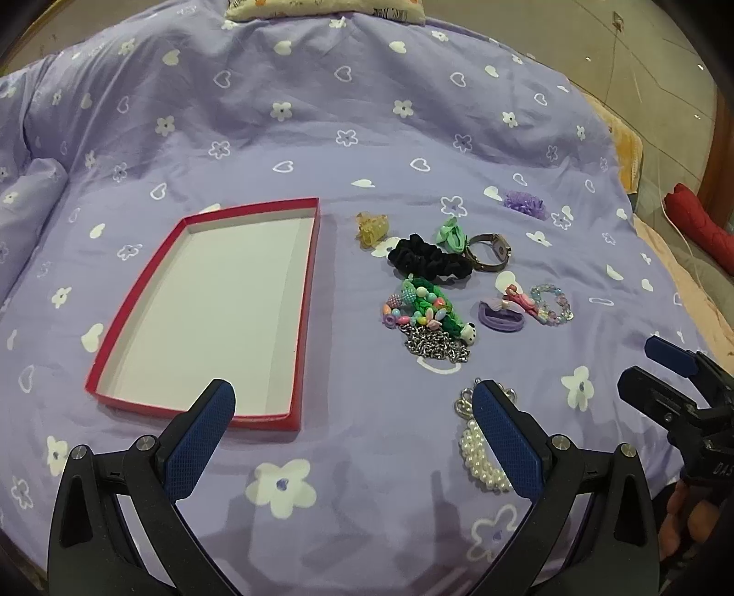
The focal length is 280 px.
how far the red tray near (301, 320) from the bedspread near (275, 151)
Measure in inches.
15.5 in
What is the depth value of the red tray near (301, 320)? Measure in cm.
21.3 cm
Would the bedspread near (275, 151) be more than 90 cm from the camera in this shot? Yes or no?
no
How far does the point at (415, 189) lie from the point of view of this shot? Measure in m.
0.412 m
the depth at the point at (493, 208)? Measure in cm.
38.4 cm
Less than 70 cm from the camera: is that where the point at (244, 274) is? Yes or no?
yes
